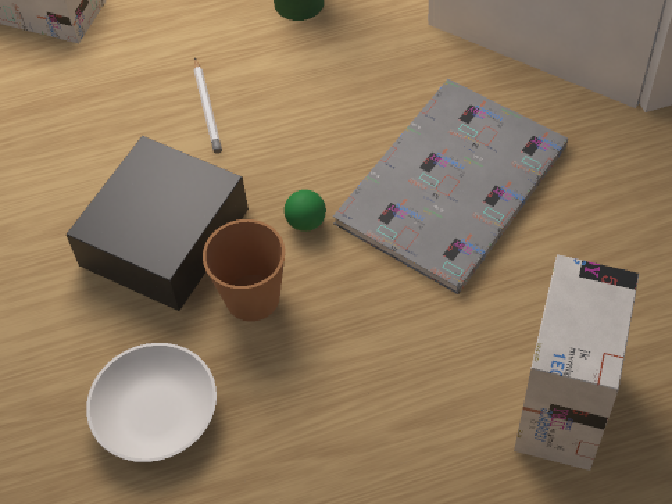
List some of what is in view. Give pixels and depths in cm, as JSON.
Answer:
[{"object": "ball", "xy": [304, 210], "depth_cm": 117.3}, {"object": "cup", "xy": [246, 265], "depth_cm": 116.6}, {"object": "box", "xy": [157, 221], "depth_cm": 114.9}]

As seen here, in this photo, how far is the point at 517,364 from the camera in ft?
3.66

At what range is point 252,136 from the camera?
1.28 meters

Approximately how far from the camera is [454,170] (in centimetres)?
122.3

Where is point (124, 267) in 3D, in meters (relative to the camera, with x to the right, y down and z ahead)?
(-0.204, 0.014, 1.140)

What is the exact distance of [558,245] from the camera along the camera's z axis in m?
1.19

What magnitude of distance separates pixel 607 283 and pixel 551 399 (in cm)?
10.6

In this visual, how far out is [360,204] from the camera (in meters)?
1.20

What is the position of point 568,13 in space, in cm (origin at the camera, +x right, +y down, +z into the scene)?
(24.5, -25.1, 121.7)

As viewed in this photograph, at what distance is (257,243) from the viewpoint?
1139mm

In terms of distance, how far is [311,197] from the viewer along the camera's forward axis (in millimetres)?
1179

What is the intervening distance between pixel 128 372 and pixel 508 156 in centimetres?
44.9

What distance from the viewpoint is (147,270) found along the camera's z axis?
1.12 meters
